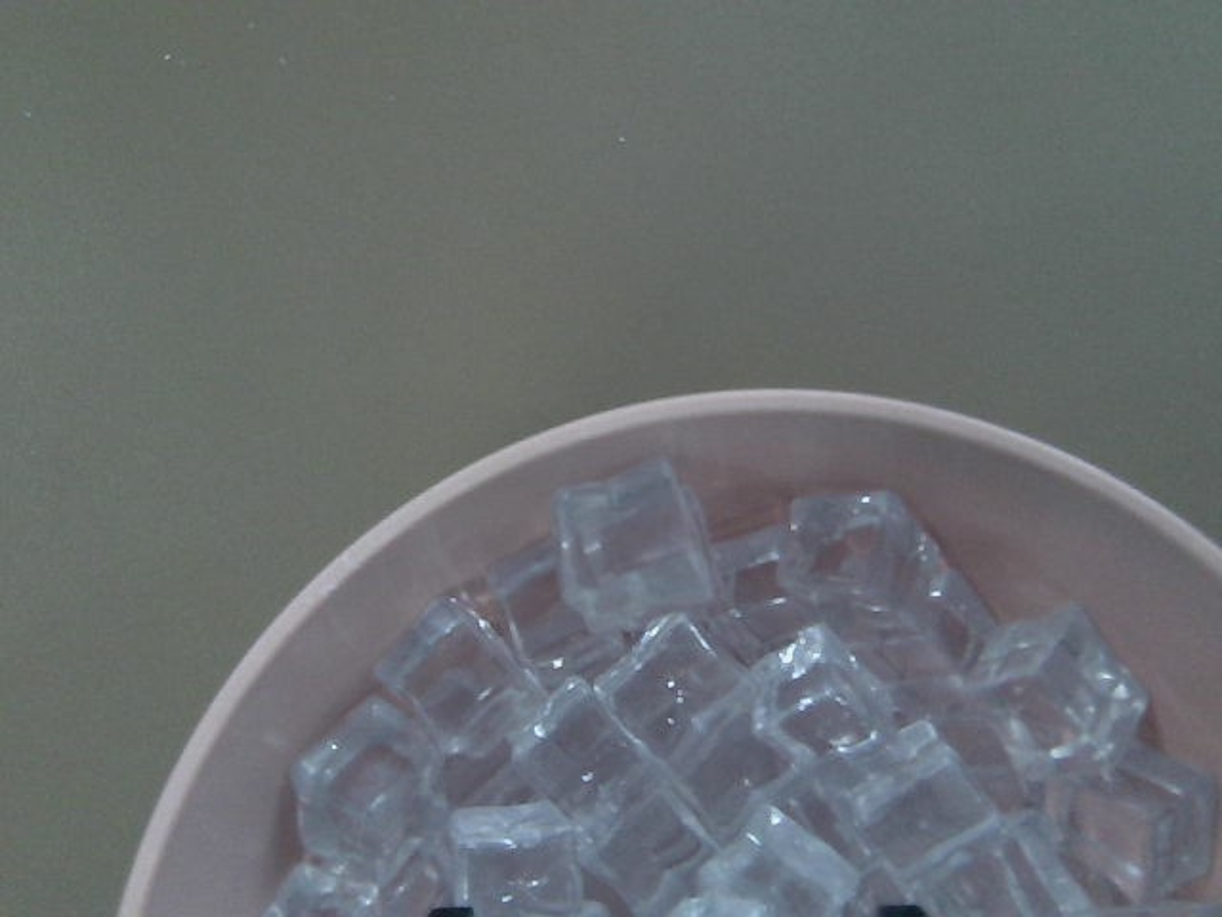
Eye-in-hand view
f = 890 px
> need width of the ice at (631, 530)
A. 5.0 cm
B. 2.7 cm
B.
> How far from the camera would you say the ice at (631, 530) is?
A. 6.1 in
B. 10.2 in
A.
